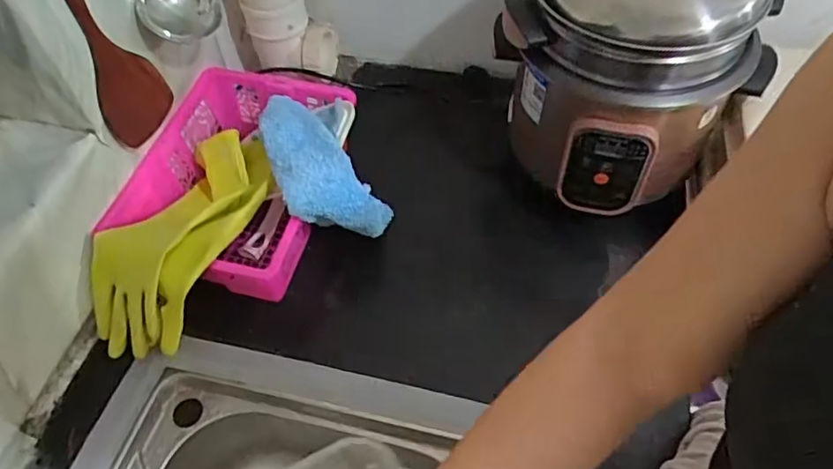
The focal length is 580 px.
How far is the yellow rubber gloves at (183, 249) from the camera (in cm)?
62.9
